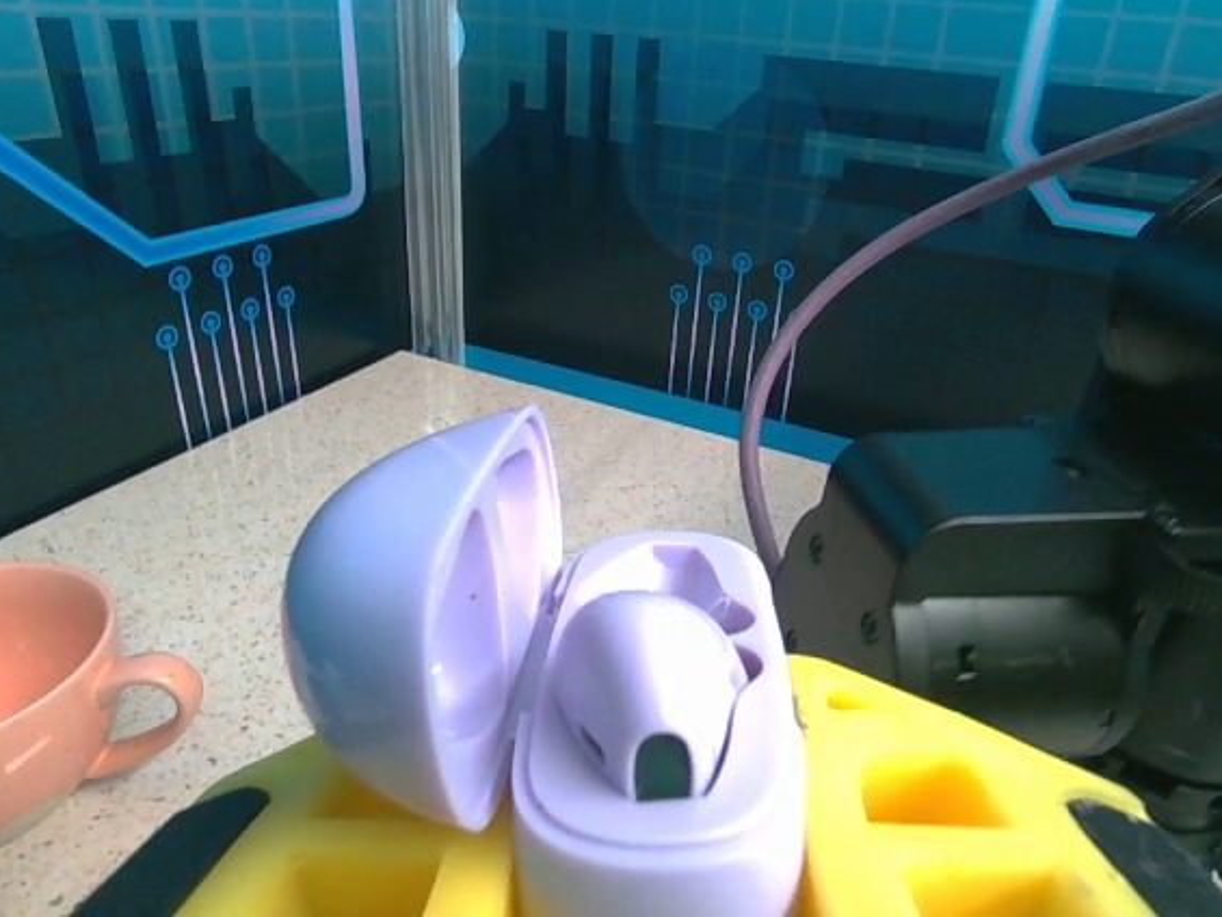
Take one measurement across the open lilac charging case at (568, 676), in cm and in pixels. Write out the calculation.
Physical size ≈ 4.2 cm
Edge pixels: (341, 490), (801, 867)
Size in the image = √((801 − 341)² + (867 − 490)²) = 595 px
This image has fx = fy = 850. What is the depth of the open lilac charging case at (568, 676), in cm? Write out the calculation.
Distance = focal length × physical size / size in the image = 850 × 4.2 / 595 = 6.0 cm
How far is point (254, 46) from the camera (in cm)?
61.1
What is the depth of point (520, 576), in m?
0.077
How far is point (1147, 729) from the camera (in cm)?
19.0
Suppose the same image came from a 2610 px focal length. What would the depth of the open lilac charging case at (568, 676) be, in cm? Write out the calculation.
Distance = focal length × physical size / size in the image = 2610 × 4.2 / 595 = 18.4 cm
